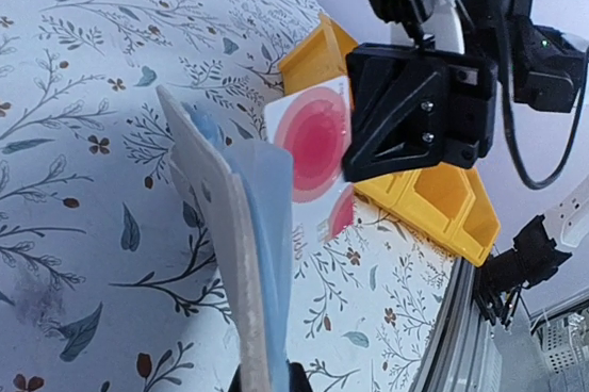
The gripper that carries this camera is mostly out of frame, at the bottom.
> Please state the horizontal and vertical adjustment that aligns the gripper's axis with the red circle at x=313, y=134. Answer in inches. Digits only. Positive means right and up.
(0.7, 1.7)
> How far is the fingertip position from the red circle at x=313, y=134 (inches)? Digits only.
4.0
